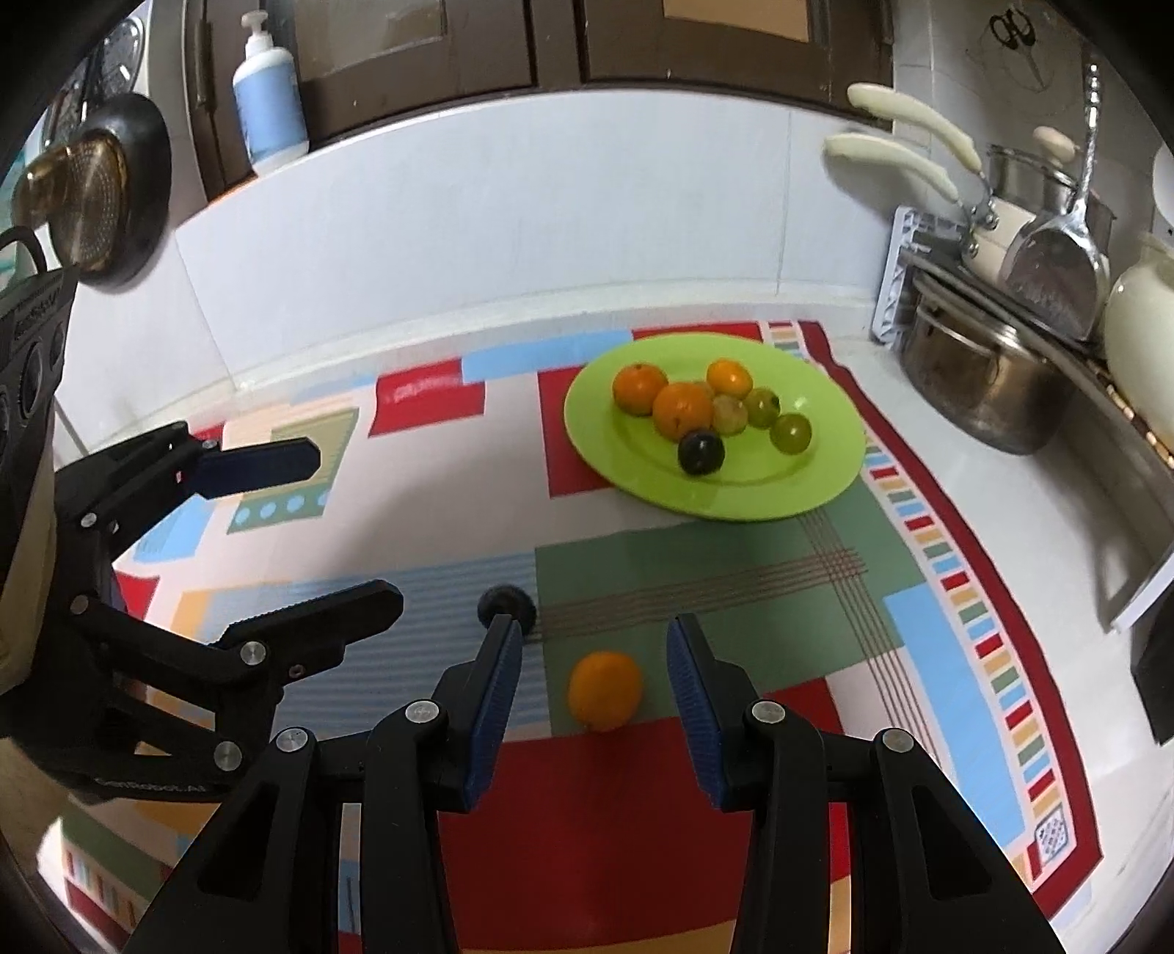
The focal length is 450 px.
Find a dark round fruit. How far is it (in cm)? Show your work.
Location: (698, 452)
Edges: (678, 456), (724, 448)
Apparent size = √((724 - 678)² + (456 - 448)²) = 47 px
Physical size ≈ 2.9 cm
Distance = focal length × physical size / apparent size = 450 × 2.9 / 47 = 27.8 cm
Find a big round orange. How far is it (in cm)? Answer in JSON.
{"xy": [605, 690], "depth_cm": 17.2}
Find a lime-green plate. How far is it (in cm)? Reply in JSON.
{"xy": [760, 481], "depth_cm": 27.2}
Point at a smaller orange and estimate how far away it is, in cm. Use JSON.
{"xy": [637, 385], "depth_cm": 30.6}
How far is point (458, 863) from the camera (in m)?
0.14
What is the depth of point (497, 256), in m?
0.34
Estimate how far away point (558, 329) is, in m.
0.39
